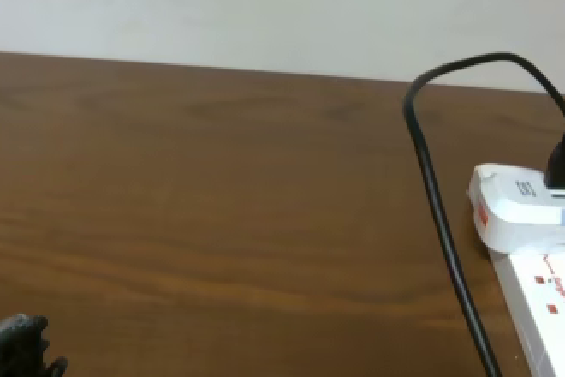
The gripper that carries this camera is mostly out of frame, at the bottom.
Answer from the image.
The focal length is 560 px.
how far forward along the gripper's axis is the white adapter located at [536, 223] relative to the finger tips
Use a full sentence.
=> The remaining forward travel before the fingers are even with the white adapter is 212 millimeters.
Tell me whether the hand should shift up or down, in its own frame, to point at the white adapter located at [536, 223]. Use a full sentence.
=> In the gripper frame, the vertical direction toward the white adapter located at [536, 223] is down.
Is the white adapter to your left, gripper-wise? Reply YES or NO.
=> NO
